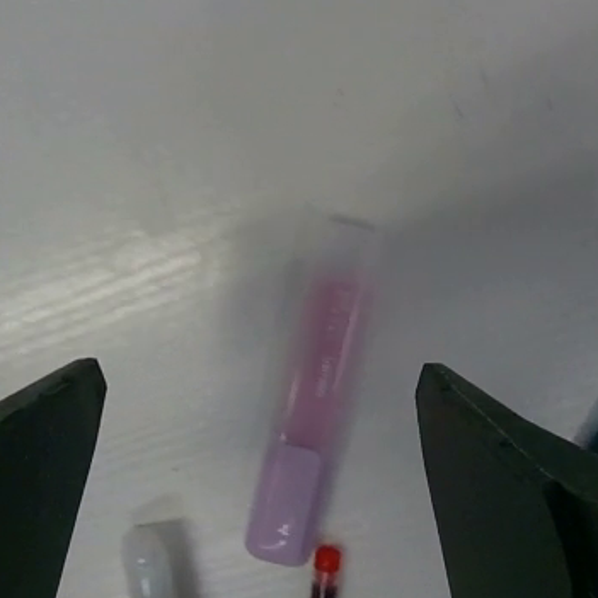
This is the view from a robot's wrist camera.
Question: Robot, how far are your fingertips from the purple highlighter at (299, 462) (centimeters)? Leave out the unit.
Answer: 9.5

